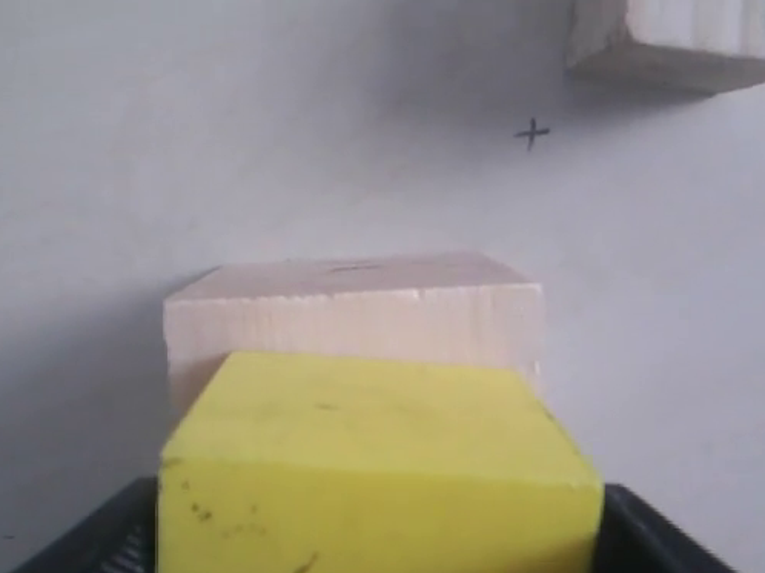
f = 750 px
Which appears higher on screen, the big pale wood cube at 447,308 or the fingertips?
The big pale wood cube at 447,308
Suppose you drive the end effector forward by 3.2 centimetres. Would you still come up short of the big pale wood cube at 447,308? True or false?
True
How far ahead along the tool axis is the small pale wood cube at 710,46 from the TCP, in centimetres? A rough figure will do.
9 centimetres
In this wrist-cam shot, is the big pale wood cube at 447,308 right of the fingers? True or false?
True
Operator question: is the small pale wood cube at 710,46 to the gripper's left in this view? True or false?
False
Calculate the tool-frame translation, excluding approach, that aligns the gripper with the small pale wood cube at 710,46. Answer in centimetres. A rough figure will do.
7 centimetres right and 7 centimetres up
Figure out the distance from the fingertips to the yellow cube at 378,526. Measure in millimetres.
19 millimetres
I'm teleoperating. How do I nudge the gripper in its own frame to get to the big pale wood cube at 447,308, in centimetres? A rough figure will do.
1 centimetre right, 2 centimetres up and 5 centimetres forward
